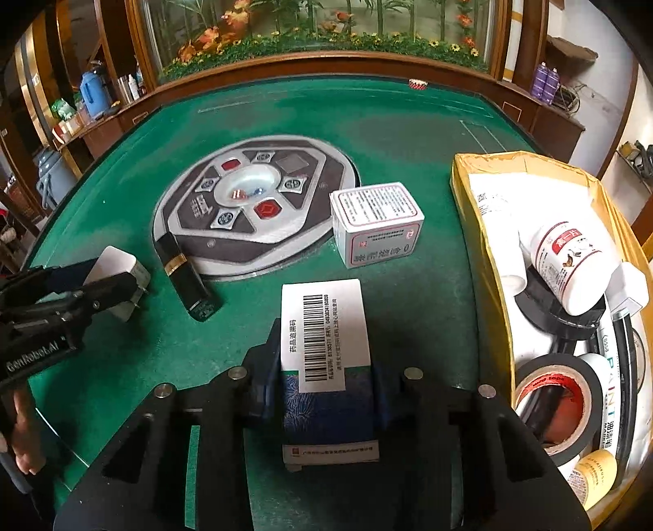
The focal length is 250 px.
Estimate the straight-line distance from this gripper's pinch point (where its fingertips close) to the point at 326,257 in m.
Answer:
0.053

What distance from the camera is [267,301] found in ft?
0.474

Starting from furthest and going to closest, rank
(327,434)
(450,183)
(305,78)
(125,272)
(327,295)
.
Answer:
(305,78) > (450,183) > (125,272) > (327,295) > (327,434)

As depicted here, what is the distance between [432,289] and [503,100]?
53.34 inches

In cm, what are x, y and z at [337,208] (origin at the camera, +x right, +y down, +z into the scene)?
(0.8, -3.3, 13.7)

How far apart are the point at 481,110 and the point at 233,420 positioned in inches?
21.79

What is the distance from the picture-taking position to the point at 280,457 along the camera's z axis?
95 mm

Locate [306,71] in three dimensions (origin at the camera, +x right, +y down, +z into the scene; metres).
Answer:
(-0.078, -0.883, 0.879)

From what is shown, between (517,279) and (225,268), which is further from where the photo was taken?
(225,268)

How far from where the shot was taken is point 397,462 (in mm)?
90

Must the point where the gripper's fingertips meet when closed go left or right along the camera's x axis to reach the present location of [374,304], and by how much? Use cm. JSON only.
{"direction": "right", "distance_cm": 2.8}

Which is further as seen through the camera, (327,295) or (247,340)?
(247,340)

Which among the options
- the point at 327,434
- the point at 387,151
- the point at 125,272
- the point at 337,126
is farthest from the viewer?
the point at 337,126

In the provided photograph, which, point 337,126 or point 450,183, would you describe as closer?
point 450,183

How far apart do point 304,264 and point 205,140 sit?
25.8cm

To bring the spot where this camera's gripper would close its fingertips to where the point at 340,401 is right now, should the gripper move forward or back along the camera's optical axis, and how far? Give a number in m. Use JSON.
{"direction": "back", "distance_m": 0.047}

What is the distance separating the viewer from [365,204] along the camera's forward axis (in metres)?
0.137

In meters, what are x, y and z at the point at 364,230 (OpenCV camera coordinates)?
(0.021, -0.019, 0.129)

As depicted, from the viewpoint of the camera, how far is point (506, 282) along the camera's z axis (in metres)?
0.116

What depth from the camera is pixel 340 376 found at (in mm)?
87

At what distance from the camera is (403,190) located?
0.144 m

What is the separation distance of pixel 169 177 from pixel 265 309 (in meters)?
0.215

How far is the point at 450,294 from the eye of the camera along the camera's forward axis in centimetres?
14.1

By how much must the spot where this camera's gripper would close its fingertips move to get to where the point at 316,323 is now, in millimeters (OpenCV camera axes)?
(-4, -14, -29)

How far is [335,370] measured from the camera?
89 millimetres

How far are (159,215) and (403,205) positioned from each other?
0.212 metres

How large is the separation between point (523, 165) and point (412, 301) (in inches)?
6.59
